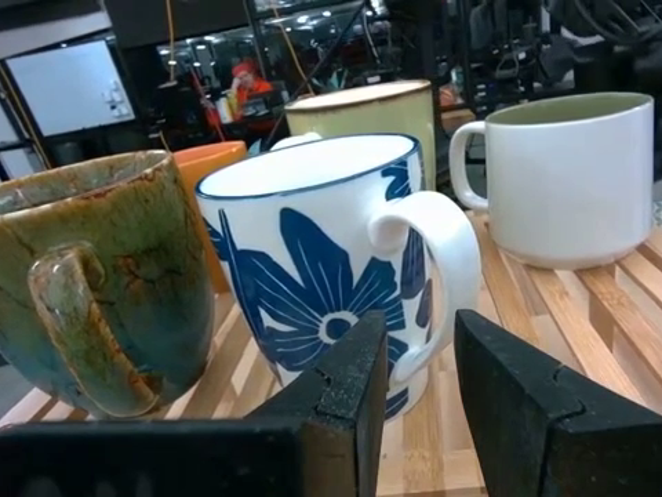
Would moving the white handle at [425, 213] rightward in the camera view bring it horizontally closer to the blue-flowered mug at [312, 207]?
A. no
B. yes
A
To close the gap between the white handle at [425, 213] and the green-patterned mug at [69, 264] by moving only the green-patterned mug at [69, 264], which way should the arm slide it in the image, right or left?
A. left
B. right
B
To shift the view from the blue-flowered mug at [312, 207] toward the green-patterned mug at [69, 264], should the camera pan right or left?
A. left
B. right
A
